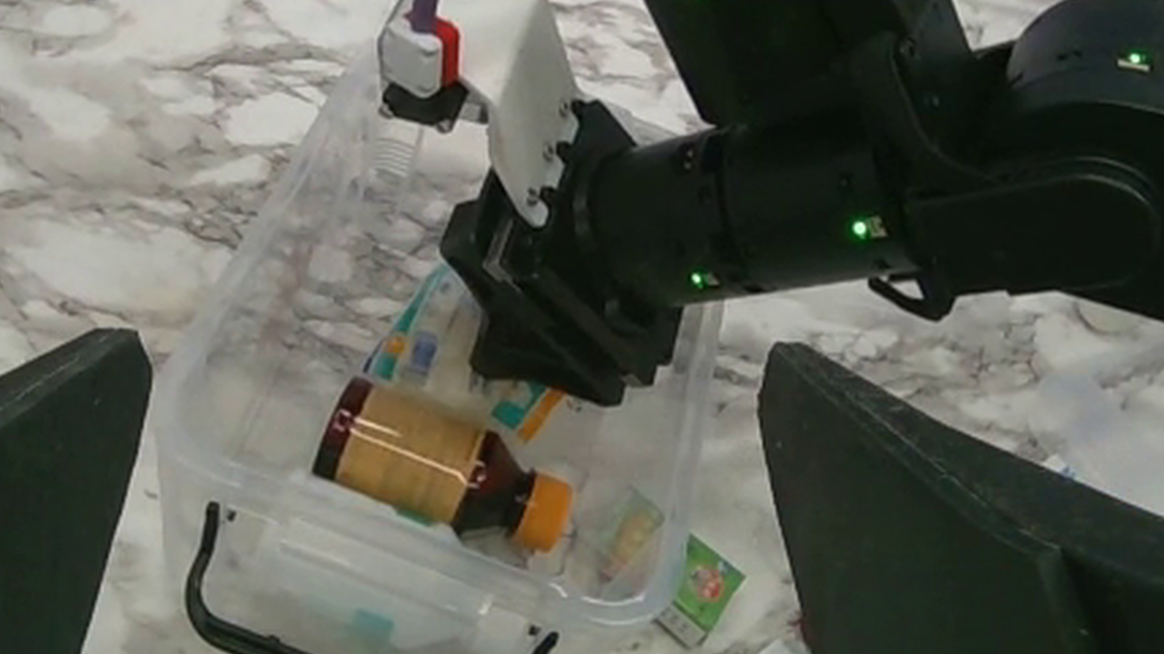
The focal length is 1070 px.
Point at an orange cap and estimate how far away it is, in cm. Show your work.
Position in the image: (549, 495)
Endpoints: (533, 548), (558, 479)
Size in the image = sqrt((558 - 533)^2 + (548 - 479)^2) = 73 px
Real size: about 2.8 cm
Depth = focal length * real size / size in the image = 1070 * 2.8 / 73 = 41.0 cm
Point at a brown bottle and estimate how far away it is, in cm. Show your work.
Position in the image: (392, 446)
Endpoints: (332, 420), (565, 523)
Size in the image = sqrt((565 - 332)^2 + (523 - 420)^2) = 255 px
Real size: about 9.9 cm
Depth = focal length * real size / size in the image = 1070 * 9.9 / 255 = 41.5 cm
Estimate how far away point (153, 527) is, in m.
0.408
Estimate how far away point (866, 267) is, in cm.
30.6
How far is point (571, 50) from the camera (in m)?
0.662
